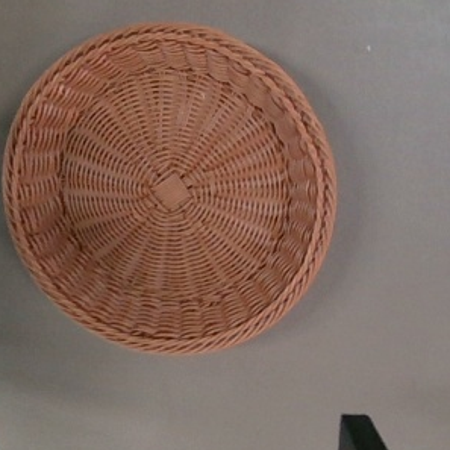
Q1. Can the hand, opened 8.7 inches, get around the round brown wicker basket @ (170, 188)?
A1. nope

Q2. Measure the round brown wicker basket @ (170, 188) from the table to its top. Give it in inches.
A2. 2.3 inches

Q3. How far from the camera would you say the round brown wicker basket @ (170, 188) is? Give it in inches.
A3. 21.5 inches

